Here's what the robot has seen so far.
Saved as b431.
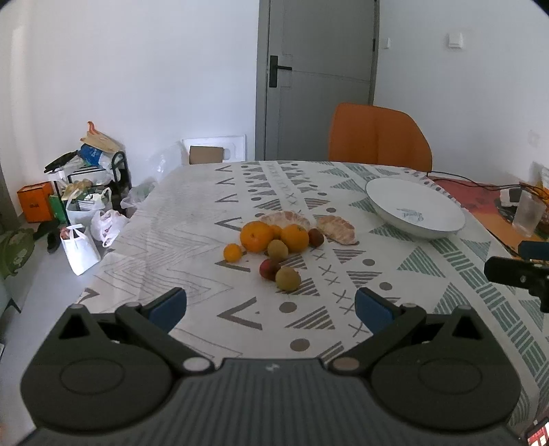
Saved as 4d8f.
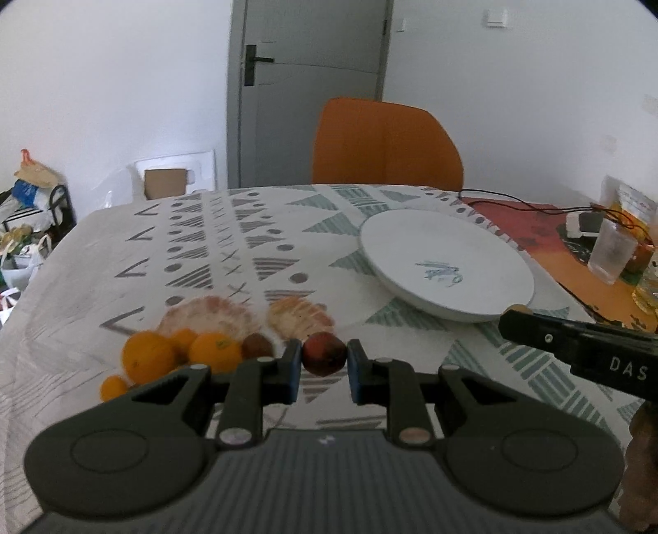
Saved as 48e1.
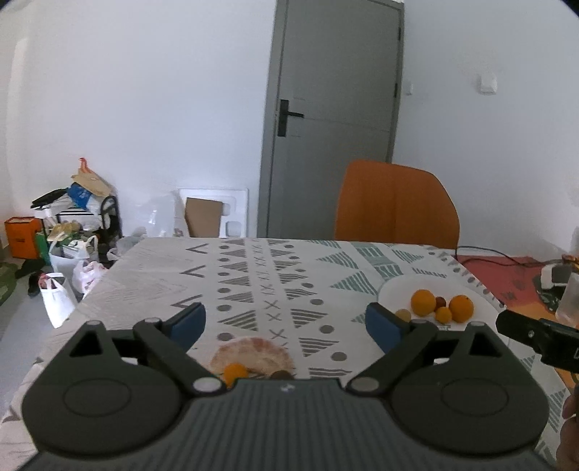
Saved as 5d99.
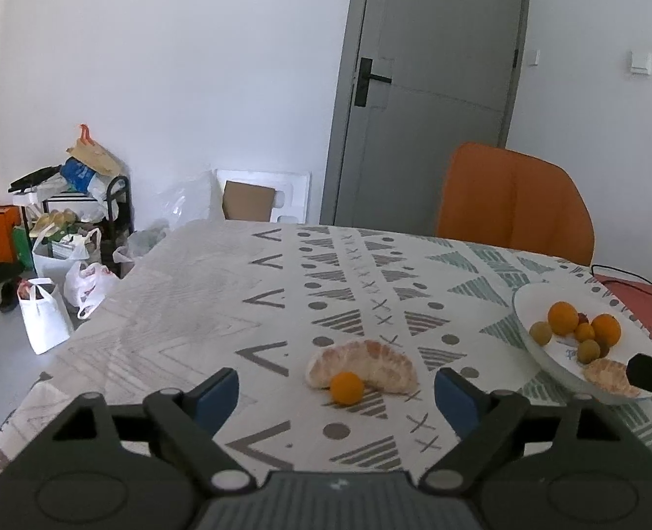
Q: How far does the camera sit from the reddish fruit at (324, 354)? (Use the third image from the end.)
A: Roughly 13.6 centimetres
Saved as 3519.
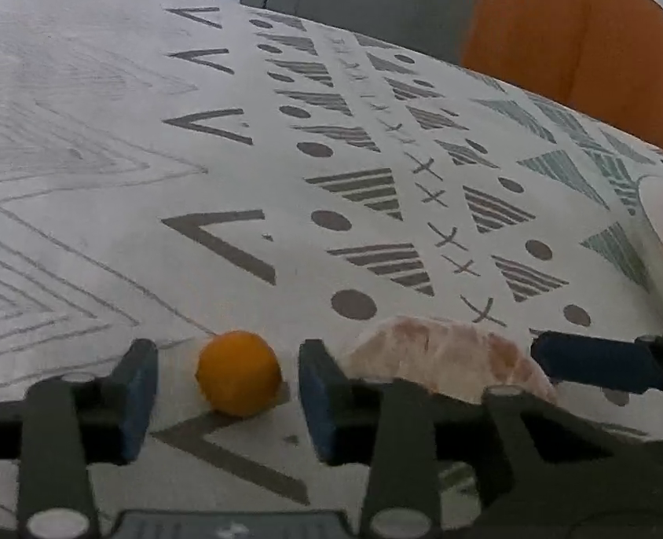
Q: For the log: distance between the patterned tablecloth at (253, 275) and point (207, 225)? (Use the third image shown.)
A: Roughly 135.9 centimetres
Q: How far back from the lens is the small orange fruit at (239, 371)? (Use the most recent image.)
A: Roughly 15.8 centimetres
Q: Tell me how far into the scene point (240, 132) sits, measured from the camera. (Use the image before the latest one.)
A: Roughly 161.2 centimetres
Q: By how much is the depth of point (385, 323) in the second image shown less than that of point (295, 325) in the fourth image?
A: 5.8 centimetres
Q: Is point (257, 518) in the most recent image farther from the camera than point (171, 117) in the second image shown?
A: No
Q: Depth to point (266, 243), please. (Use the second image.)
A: Roughly 34.4 centimetres
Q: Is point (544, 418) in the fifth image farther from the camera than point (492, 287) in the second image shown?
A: No
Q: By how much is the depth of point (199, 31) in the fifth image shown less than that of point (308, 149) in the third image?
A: 127.1 centimetres
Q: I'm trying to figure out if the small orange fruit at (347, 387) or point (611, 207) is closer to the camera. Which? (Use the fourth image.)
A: The small orange fruit at (347, 387)
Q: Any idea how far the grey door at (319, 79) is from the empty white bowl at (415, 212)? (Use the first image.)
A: Roughly 153.1 centimetres
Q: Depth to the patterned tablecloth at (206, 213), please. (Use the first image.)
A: Roughly 41.7 centimetres
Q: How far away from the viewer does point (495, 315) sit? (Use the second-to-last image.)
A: Roughly 38.1 centimetres
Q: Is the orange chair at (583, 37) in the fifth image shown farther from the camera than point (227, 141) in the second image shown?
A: No
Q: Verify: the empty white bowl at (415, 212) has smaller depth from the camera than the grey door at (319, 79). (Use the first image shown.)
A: Yes
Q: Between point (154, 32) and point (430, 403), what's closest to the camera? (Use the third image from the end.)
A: Point (430, 403)
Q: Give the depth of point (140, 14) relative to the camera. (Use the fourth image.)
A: Roughly 129.4 centimetres
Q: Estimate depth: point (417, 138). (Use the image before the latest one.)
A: Roughly 164.9 centimetres
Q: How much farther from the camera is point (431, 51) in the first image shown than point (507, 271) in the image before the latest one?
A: 45.4 centimetres
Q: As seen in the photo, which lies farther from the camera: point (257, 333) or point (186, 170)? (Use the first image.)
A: Point (186, 170)
